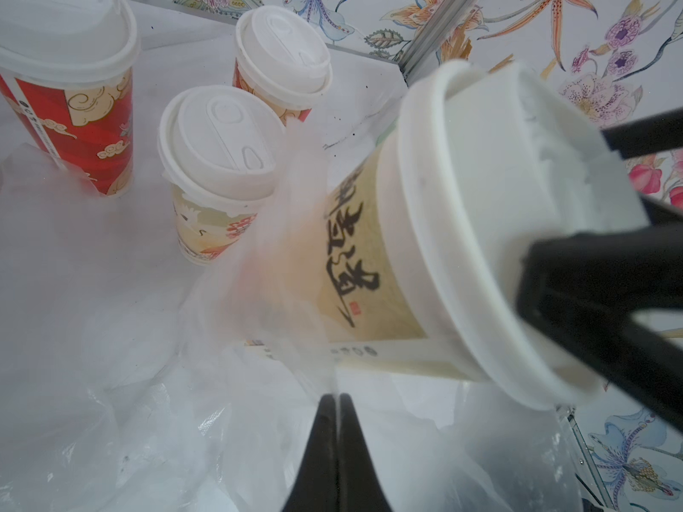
Determine the lateral and vertical displacement of the end effector required to align it with the bagged cup located at 282,70 in the end effector's frame. Roughly is fine.
2 in to the left / 4 in up

Along the approach vector, what's the offset from the TCP to the bagged cup located at 282,70? Roughly is fine.
8 in

